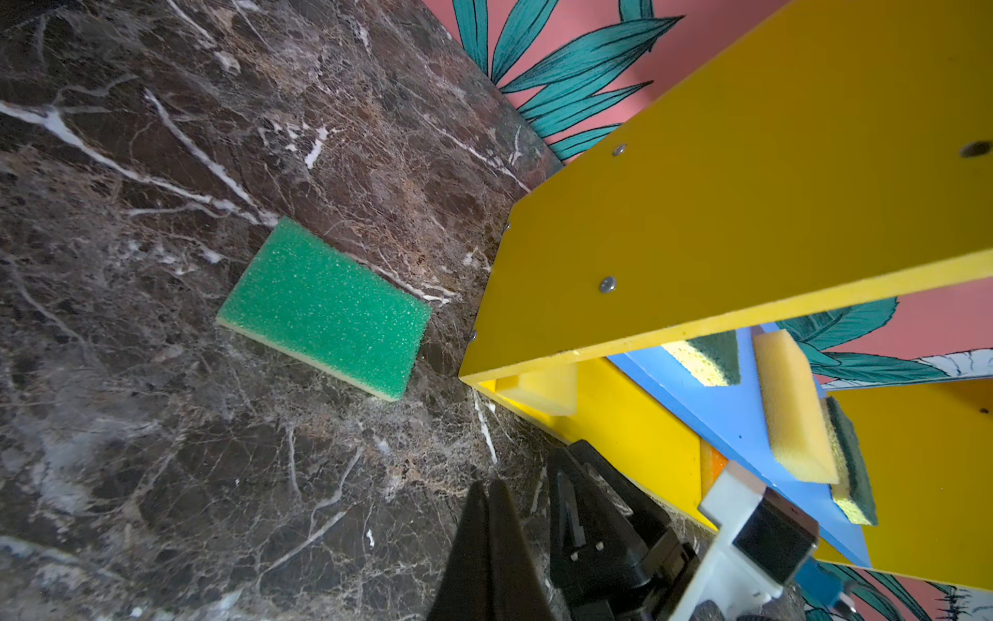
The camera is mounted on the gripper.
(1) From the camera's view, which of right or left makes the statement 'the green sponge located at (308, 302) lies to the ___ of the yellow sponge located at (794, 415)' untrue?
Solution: Right.
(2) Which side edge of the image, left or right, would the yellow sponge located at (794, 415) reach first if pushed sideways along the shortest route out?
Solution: Right.
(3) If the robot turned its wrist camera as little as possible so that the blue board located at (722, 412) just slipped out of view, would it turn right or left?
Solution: Left.
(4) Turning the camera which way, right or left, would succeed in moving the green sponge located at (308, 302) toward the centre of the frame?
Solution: Left.
